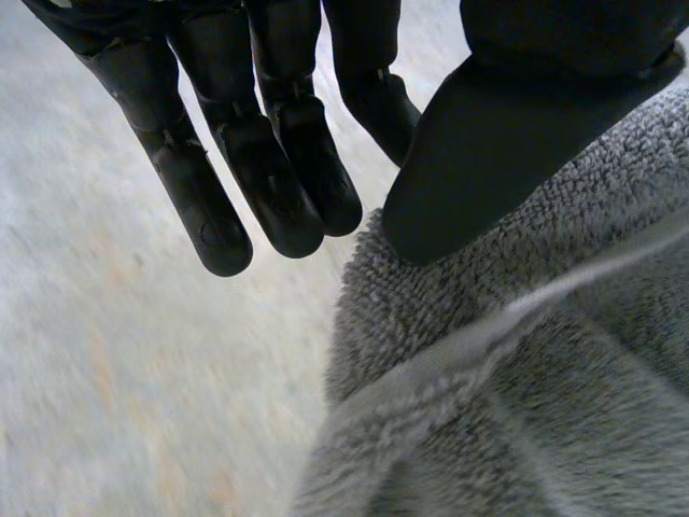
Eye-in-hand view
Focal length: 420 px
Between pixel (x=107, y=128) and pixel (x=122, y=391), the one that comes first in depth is pixel (x=122, y=391).
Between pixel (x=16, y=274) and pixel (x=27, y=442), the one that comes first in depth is pixel (x=27, y=442).
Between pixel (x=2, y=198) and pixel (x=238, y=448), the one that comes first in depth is pixel (x=238, y=448).
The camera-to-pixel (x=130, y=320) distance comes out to 55.8 centimetres.
